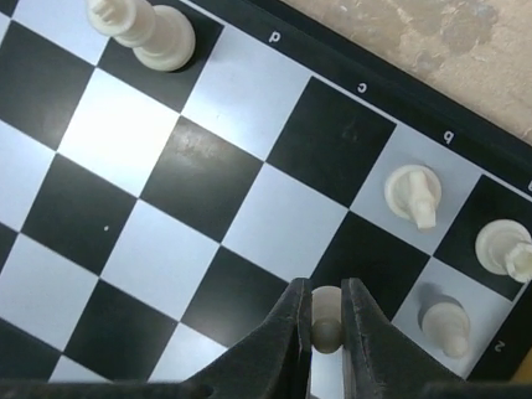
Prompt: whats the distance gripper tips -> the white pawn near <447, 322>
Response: About 2.0 in.

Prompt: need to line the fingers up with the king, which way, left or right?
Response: Left.

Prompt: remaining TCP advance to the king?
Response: About 2.0 in.

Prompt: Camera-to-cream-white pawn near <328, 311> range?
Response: About 5.5 in.

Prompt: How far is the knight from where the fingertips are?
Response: About 1.6 in.

